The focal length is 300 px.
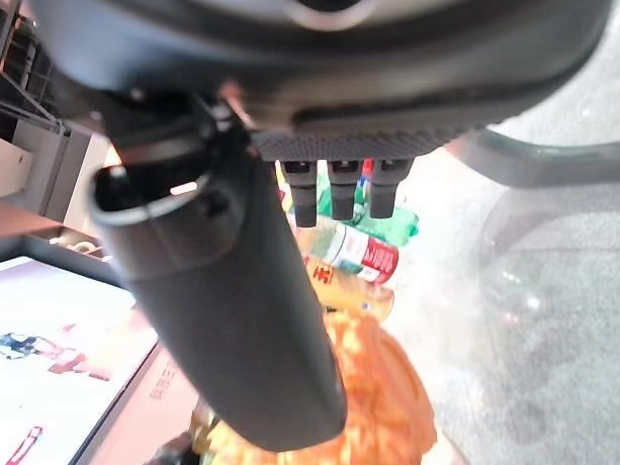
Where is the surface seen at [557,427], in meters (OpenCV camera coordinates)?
(0.343, 0.270, 0.405)

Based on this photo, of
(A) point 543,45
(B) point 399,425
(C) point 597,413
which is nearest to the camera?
(A) point 543,45

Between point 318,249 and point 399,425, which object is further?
point 318,249

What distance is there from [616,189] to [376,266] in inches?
15.79

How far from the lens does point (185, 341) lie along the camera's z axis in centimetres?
5.4

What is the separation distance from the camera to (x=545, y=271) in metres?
0.508

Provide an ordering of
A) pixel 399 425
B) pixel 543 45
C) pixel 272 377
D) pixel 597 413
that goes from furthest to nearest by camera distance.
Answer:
pixel 597 413
pixel 399 425
pixel 272 377
pixel 543 45

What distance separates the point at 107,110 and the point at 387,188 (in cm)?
10.9

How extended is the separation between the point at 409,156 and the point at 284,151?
28 mm

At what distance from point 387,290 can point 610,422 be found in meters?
0.311

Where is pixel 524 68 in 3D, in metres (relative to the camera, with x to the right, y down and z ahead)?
(0.031, -0.024, 0.045)

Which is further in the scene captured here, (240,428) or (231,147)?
(240,428)

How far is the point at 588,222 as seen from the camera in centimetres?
47.8

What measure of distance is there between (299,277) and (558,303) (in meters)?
0.572

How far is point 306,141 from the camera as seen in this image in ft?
0.192

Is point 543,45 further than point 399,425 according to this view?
No

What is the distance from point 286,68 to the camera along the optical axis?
0.043 m

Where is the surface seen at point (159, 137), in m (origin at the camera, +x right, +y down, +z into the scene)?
(-0.023, -0.014, 0.048)

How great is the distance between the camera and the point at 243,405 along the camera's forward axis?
2.66 inches

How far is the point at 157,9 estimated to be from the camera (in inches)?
1.53

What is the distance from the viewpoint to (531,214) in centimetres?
57.4

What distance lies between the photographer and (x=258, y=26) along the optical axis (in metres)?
0.040

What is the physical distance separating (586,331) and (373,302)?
0.306 metres
